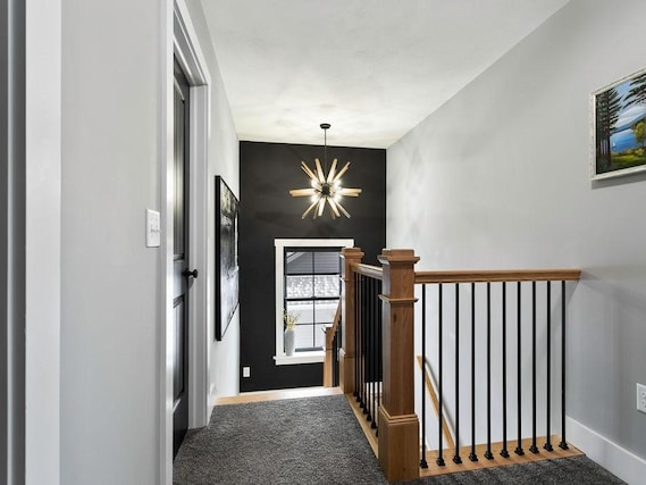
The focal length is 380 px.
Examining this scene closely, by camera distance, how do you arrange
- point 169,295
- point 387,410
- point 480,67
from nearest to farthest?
1. point 169,295
2. point 387,410
3. point 480,67

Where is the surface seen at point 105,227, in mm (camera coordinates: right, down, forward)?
(-537, -36, 966)

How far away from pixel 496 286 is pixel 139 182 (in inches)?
101

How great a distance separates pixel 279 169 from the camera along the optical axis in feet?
18.0

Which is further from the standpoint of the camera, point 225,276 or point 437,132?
point 437,132

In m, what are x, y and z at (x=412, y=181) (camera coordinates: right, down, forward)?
(1.12, -0.76, 4.70)

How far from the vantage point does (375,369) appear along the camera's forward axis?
2.39m

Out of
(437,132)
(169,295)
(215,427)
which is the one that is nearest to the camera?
(169,295)

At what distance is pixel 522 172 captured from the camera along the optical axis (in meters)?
2.63

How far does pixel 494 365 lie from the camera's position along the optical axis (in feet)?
9.52

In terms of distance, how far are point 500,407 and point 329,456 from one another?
160cm

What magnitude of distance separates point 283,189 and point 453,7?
3.54m

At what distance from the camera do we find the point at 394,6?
2300mm

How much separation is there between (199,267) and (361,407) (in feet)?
4.44

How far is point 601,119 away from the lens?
1.94 meters

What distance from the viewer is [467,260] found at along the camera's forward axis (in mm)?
3394

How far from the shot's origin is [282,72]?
3.23 m

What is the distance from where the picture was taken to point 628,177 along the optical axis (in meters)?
1.81

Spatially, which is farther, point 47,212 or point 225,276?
point 225,276

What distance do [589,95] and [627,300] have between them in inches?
43.6

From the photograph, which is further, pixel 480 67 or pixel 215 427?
pixel 480 67

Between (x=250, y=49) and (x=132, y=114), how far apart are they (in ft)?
6.64

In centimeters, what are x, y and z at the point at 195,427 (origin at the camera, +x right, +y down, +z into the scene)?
(-73, 106, 222)
